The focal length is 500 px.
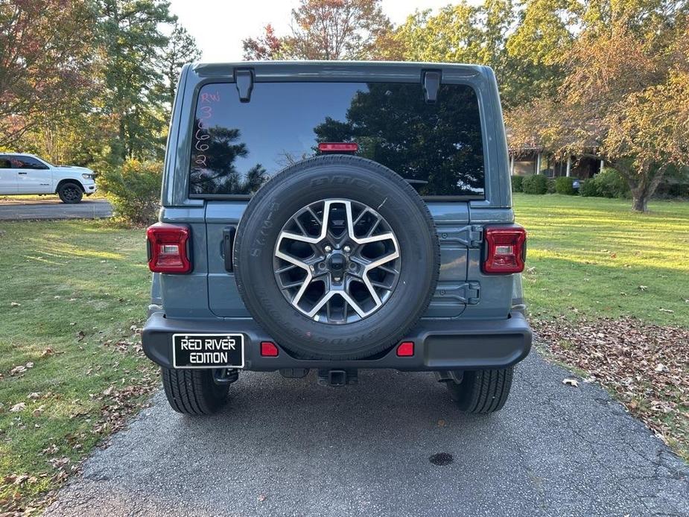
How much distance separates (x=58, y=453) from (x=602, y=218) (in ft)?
55.3

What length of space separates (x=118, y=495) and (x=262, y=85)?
88.5 inches

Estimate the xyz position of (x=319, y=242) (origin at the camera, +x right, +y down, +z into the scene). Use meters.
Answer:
(-0.12, -0.08, 2.43)

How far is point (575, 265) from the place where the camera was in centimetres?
862

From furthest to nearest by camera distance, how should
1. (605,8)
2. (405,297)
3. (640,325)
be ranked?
(605,8) > (640,325) > (405,297)

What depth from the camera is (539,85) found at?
26953 mm

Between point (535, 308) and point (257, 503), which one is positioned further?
point (535, 308)

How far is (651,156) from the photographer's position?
14219 millimetres

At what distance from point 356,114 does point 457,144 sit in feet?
1.88

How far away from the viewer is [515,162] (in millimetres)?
37594

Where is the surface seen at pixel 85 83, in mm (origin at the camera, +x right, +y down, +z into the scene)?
(-5985, -4050, 11609)

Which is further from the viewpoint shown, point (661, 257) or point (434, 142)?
point (661, 257)

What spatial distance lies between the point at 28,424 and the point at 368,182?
2.71m

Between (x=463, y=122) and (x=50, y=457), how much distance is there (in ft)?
9.79

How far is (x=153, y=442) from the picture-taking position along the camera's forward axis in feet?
10.0

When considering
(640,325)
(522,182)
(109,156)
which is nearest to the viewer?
(640,325)

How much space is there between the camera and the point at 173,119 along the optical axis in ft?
8.85

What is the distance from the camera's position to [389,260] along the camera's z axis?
2.43 meters

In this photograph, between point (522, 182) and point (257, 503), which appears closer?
point (257, 503)

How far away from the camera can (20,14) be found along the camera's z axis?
1015 cm

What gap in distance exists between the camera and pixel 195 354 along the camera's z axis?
8.54ft

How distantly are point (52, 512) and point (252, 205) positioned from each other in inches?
68.7

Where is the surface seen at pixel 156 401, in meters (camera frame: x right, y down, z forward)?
(-1.36, 1.03, 3.64)
